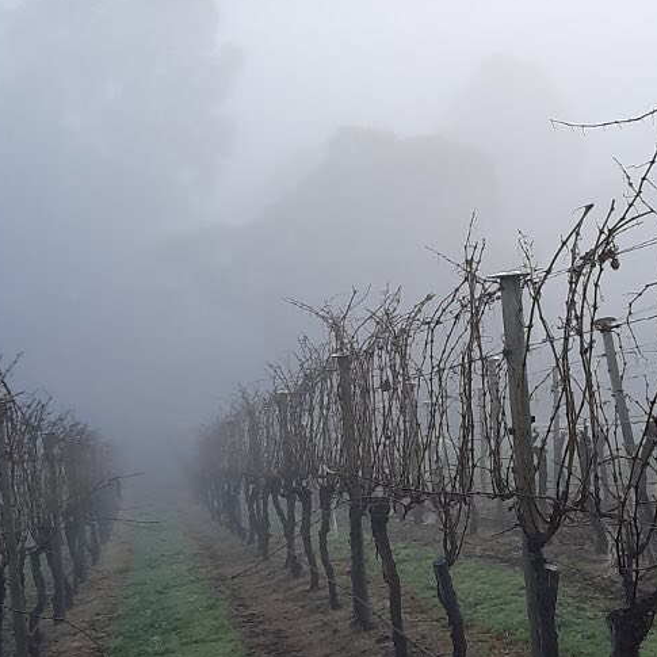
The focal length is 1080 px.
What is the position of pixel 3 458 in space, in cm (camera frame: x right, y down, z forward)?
(-361, 147, 1285)

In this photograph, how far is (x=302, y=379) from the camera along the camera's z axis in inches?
696

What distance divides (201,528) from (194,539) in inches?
233

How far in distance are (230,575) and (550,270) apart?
17.3 m

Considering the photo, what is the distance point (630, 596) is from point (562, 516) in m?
1.28

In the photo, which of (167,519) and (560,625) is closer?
(560,625)

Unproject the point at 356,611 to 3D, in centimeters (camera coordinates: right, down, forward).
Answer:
(36, 333, 1285)

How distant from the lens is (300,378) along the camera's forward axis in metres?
18.3

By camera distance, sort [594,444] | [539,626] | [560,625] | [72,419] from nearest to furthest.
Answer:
1. [594,444]
2. [539,626]
3. [560,625]
4. [72,419]

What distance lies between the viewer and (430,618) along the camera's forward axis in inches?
490

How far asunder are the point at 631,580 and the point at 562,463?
4.24ft

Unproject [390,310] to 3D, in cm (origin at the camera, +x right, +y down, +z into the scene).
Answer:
(72, -19, 1220)

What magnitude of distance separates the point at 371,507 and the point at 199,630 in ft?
13.9

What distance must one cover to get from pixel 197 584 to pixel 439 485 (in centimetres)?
1188

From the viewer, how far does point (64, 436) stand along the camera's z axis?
25.5 meters

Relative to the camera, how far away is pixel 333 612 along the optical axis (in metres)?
14.7

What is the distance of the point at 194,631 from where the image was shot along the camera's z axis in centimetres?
1469

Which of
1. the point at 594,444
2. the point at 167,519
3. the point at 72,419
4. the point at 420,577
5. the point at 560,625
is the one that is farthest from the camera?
the point at 167,519

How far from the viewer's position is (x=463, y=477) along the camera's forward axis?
8.36m

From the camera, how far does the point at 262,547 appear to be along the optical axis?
909 inches

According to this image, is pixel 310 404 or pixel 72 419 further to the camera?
pixel 72 419

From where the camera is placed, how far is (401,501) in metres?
11.4

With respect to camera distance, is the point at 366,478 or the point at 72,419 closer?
the point at 366,478
